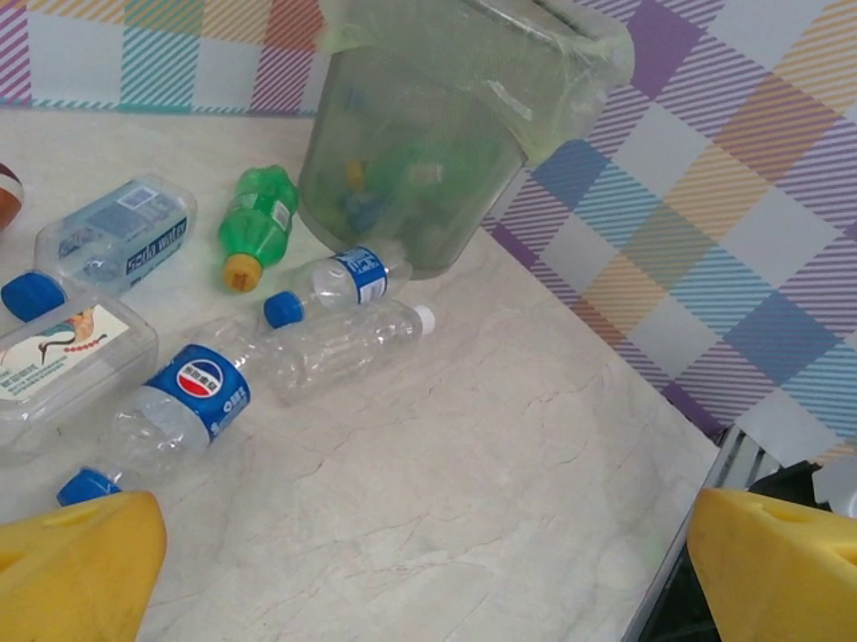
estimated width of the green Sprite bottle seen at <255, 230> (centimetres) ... 5.6
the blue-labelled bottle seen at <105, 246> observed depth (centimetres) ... 36.8
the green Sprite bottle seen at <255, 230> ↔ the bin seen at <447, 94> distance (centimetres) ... 20.0
